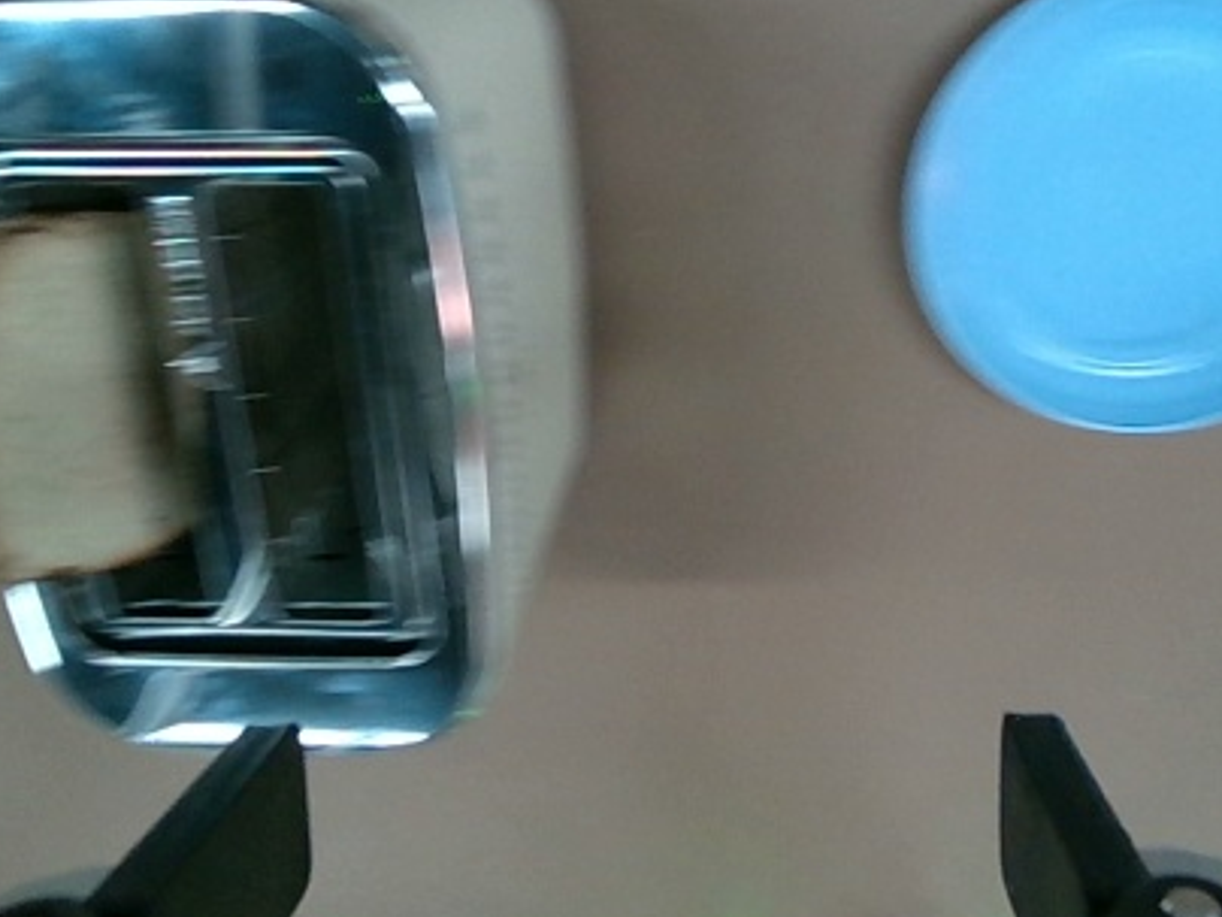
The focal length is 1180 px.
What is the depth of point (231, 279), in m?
0.334
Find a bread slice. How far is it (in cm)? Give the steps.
Pixel: (37, 449)
Endpoints: (9, 218), (51, 576)
Size in pixels = √((51 - 9)² + (576 - 218)²) = 360 px
Physical size ≈ 9.7 cm
Depth = focal length × physical size / size in pixels = 1180 × 9.7 / 360 = 31.8 cm
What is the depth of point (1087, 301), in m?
0.498
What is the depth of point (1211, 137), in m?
0.473
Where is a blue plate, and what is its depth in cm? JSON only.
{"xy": [1166, 177], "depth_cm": 47.9}
